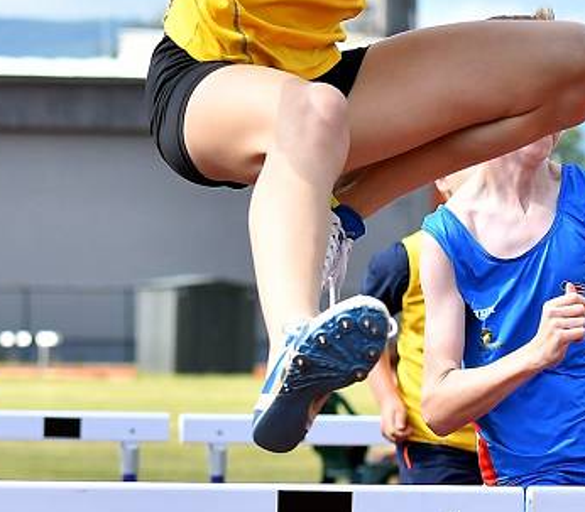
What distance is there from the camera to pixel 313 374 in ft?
24.2

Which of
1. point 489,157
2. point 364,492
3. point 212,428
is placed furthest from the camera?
point 212,428

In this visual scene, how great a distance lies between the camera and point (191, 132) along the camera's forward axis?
27.2 feet

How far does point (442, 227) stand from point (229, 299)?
64.5 metres

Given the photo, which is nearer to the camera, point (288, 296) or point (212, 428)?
point (288, 296)

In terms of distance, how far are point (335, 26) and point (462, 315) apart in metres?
1.87

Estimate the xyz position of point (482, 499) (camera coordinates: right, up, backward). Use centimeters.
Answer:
(33, -42, -742)

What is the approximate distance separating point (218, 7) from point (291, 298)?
37.9 inches

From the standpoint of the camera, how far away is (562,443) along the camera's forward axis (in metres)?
9.97

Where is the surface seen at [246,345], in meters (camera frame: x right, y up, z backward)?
(-0.81, -1.57, -74.93)

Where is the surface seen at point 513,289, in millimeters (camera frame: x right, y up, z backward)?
(532, -82, -10309)

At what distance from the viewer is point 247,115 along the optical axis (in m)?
8.05

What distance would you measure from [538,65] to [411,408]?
4503mm

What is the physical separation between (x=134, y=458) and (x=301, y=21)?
22.8ft

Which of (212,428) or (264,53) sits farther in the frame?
(212,428)

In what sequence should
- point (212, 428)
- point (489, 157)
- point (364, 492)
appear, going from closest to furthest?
1. point (364, 492)
2. point (489, 157)
3. point (212, 428)

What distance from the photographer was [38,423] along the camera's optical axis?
15.1m

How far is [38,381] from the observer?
72333 millimetres

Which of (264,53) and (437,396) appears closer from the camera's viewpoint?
(264,53)

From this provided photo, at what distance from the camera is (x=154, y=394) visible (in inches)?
2314

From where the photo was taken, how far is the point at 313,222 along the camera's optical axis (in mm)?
7877

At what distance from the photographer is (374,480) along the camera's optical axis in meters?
23.8

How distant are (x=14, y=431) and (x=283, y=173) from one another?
7420mm
